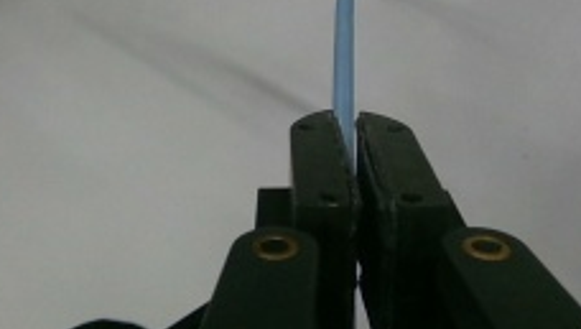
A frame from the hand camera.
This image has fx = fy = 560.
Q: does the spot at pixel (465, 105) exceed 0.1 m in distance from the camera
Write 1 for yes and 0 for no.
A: 1
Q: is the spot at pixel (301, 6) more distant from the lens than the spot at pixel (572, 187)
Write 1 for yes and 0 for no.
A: 1
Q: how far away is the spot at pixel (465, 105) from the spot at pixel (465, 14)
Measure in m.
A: about 0.037 m
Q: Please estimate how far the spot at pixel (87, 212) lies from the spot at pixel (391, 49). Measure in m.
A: about 0.118 m
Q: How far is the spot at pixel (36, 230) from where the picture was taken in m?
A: about 0.192 m
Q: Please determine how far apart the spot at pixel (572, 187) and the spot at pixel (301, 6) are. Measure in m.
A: about 0.113 m
